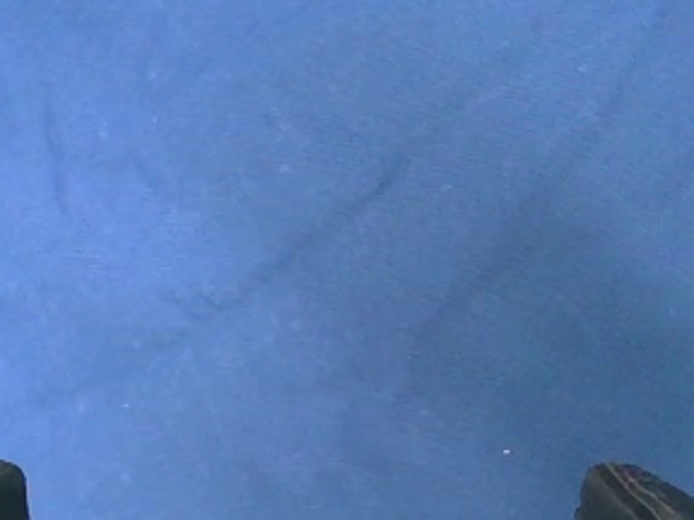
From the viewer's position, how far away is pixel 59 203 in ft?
0.855

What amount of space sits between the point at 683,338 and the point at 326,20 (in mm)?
117

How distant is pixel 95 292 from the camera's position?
25.7cm

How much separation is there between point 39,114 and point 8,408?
3.20 inches

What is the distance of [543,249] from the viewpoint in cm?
23.0

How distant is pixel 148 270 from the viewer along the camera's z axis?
253 millimetres

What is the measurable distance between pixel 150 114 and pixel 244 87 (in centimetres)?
2.7

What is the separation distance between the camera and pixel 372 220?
0.240 metres

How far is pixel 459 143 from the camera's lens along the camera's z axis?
0.773 ft

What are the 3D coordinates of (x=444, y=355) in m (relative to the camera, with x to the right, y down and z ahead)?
(0.024, 0.024, 0.234)

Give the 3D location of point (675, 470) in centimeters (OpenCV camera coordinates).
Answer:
(7.8, 5.0, 21.9)

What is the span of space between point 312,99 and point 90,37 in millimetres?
64

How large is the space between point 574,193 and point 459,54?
4.4 cm

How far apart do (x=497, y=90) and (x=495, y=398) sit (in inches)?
2.93

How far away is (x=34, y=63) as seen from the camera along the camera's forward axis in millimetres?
264

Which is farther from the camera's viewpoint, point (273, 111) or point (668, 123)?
point (273, 111)

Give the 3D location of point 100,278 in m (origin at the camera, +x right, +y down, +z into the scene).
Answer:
(-0.066, 0.005, 0.257)

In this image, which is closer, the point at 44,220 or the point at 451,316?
the point at 451,316

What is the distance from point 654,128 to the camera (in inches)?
8.86

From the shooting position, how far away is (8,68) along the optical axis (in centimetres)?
26.6

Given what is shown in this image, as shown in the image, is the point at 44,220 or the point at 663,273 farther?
the point at 44,220
